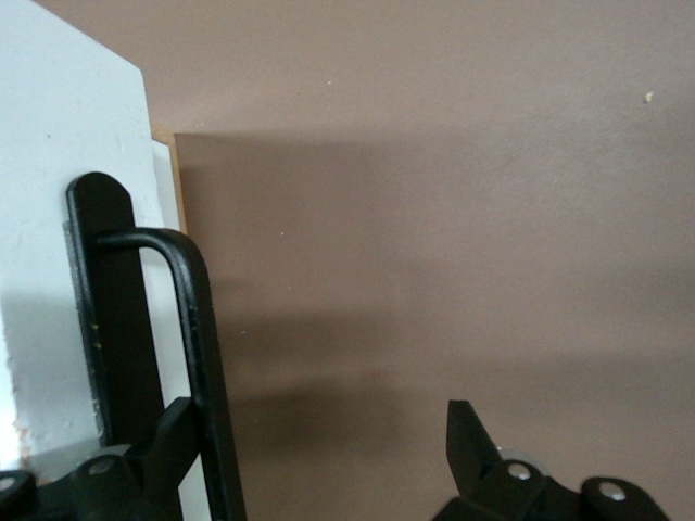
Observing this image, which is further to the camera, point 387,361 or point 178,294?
point 387,361

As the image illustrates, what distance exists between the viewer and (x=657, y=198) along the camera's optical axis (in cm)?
25.3

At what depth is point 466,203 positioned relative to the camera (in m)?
0.27

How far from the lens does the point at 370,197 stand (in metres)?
0.28

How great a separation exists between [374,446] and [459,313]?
4.35 inches

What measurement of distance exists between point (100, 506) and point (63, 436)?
0.213 feet

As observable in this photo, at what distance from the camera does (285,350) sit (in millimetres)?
299

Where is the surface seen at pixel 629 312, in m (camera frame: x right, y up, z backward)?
(0.173, -0.029, -0.259)

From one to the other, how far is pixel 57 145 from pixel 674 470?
0.37m

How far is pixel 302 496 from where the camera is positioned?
302 millimetres

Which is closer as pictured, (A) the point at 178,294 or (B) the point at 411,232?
(A) the point at 178,294

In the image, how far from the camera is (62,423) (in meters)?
0.14

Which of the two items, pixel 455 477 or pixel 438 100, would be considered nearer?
pixel 455 477

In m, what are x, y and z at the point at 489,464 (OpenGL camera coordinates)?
(0.038, -0.054, -0.113)

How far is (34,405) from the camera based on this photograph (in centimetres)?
13.0

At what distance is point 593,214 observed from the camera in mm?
260

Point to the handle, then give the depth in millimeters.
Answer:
[197,325], 140 millimeters

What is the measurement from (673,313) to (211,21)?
0.36m
